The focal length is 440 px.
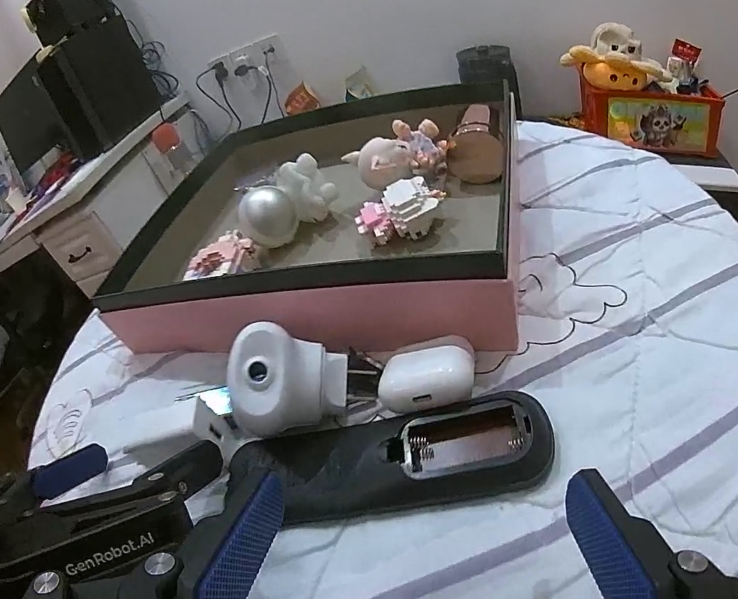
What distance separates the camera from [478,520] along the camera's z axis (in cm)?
14.9

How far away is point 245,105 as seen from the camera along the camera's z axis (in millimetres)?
1232

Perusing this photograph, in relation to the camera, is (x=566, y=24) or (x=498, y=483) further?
(x=566, y=24)

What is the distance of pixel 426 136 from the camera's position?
320 mm

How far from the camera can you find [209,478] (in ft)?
0.565

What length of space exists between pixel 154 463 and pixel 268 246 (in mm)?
169

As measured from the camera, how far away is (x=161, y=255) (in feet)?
1.115

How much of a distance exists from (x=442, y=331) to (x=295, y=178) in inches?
6.51

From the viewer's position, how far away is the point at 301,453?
7.41 inches

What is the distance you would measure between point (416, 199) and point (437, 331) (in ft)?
0.321

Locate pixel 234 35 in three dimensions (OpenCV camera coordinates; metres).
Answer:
(-0.412, -0.788, 1.078)

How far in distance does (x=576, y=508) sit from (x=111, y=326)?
0.316 meters

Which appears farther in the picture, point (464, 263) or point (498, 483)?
point (464, 263)

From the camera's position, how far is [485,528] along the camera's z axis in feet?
0.478

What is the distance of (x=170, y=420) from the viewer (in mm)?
196

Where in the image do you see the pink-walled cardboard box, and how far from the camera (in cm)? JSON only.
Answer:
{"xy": [318, 319], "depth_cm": 22.3}

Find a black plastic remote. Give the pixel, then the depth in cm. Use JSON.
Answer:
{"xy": [431, 461], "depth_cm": 16.8}

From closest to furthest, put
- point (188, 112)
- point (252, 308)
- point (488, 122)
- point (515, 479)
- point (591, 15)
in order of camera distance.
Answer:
1. point (515, 479)
2. point (252, 308)
3. point (488, 122)
4. point (591, 15)
5. point (188, 112)

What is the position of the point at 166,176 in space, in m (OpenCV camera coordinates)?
(-0.589, -0.369, 1.143)
